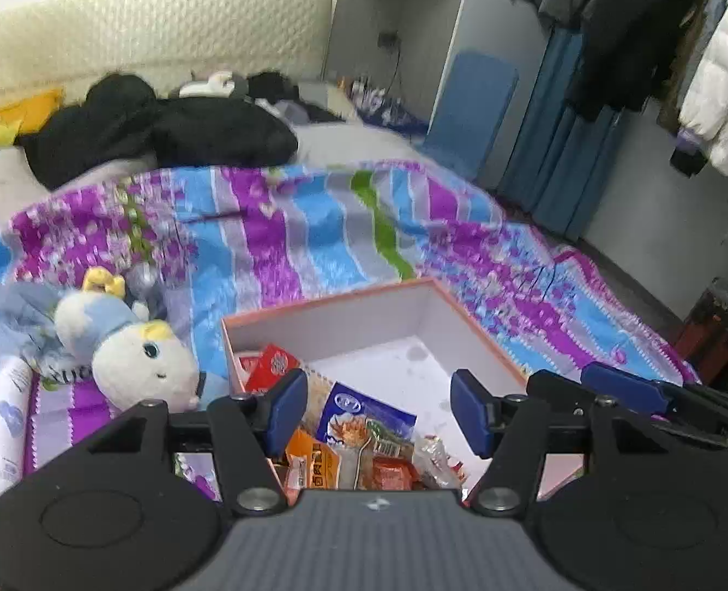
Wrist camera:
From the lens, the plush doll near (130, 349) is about 40 cm away.
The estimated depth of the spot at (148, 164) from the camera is 74 cm.
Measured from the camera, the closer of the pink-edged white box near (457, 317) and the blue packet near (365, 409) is the blue packet.
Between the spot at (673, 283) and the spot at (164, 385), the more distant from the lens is the spot at (673, 283).
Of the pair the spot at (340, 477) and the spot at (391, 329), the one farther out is the spot at (391, 329).
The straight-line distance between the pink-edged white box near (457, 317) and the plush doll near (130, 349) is 42 cm.
